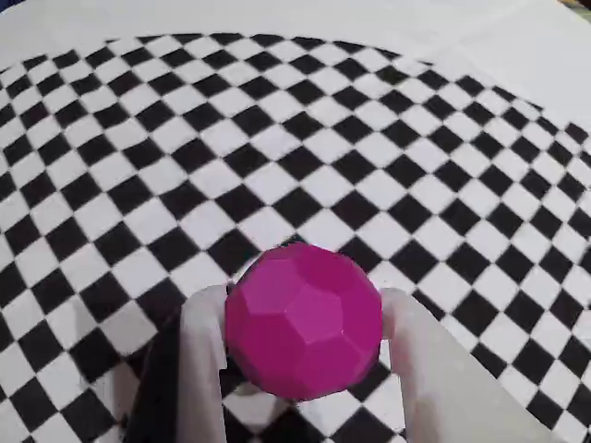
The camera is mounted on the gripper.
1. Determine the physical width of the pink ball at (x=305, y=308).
3.6 cm
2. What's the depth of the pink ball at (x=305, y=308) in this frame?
10.8 cm
